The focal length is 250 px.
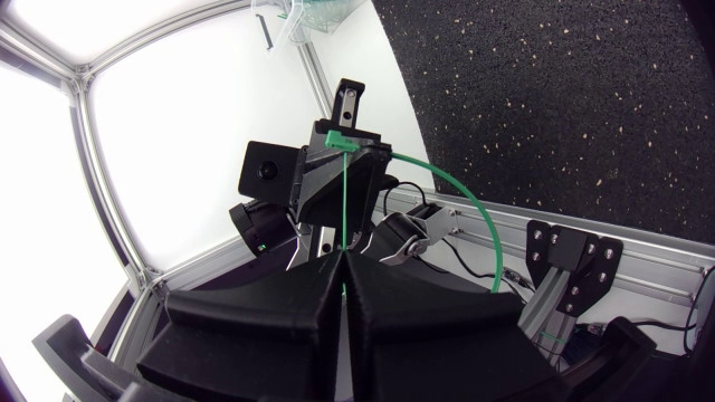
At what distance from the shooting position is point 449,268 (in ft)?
1.929

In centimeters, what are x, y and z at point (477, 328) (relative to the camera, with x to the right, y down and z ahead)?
(2.4, 2.6, 3.7)

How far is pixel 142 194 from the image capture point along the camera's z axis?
570 mm

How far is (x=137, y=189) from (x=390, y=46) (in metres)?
0.766

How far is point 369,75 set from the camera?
0.546 m

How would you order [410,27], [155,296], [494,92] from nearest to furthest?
[494,92] → [410,27] → [155,296]

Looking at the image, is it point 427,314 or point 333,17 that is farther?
point 333,17

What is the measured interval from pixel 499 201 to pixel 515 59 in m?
0.225

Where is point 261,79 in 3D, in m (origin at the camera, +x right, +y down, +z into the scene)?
(-0.257, -0.329, 0.689)

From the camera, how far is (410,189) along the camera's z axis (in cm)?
58.2

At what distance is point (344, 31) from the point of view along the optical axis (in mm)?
540

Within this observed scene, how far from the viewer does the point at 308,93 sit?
757 millimetres

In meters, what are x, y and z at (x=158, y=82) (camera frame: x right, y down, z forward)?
(-0.558, -0.314, 0.547)

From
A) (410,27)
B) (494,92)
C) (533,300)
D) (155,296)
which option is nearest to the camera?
(533,300)

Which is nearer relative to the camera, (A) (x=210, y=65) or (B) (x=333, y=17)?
(B) (x=333, y=17)

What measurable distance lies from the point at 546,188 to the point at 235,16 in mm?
904

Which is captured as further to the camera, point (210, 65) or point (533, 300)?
point (210, 65)

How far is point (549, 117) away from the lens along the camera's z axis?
23.2cm

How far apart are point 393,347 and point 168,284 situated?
0.822 meters

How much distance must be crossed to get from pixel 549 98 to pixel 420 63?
8.96 inches

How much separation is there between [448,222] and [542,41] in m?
0.358

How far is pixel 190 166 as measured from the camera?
2.074 feet

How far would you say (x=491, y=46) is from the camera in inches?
10.15
